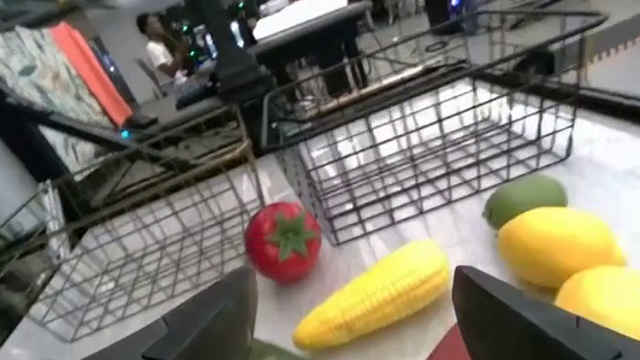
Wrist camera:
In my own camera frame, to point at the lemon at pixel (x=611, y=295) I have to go down.
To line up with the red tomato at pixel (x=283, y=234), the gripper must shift left.
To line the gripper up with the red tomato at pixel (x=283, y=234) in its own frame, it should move 4.1cm left and 7.2cm down.
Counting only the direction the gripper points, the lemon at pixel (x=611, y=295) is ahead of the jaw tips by 6.6cm.
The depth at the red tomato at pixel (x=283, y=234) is 33.3cm.
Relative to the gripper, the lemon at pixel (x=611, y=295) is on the right.
